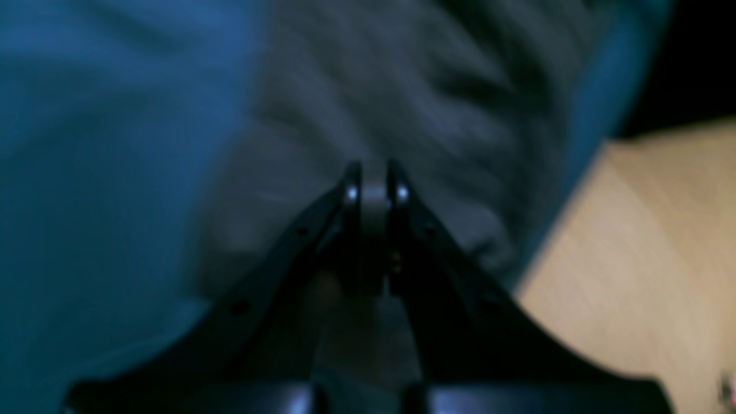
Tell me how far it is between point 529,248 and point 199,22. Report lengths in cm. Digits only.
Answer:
21.7
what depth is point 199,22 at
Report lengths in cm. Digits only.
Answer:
16.0
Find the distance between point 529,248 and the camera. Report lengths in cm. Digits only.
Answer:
17.9
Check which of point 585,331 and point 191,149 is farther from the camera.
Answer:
point 585,331
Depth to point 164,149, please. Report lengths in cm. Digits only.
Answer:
16.6
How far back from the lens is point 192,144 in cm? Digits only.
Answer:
16.7
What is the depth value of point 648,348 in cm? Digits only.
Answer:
95.1
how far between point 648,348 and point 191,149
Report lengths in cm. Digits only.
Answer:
131.1
